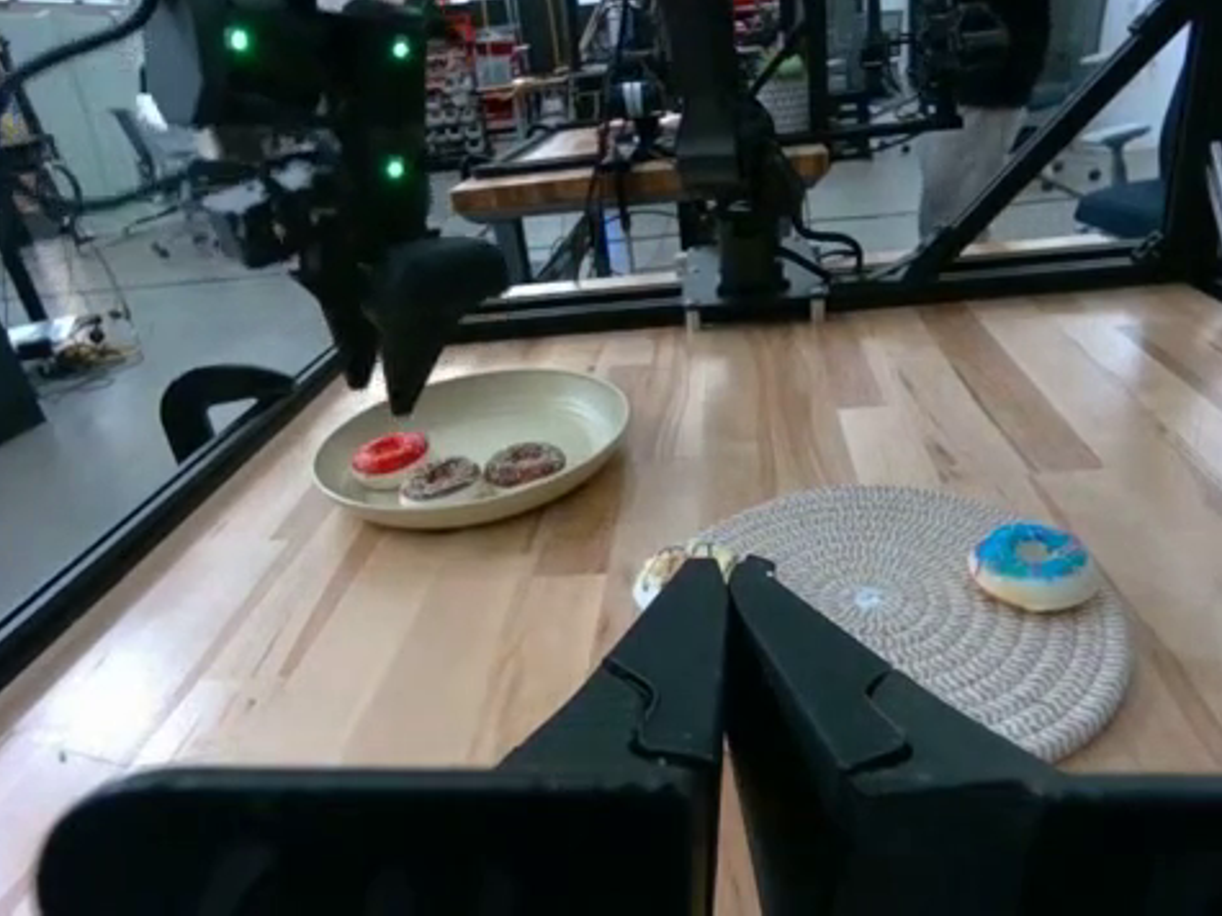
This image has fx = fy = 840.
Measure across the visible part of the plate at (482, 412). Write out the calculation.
Physical size ≈ 19.3 cm
Edge pixels: (318, 481), (625, 419)
Apparent size = √((625 - 318)² + (481 - 419)²) = 313 px
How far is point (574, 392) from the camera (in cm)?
59.6
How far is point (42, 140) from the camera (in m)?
3.741
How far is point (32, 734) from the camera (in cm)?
36.1
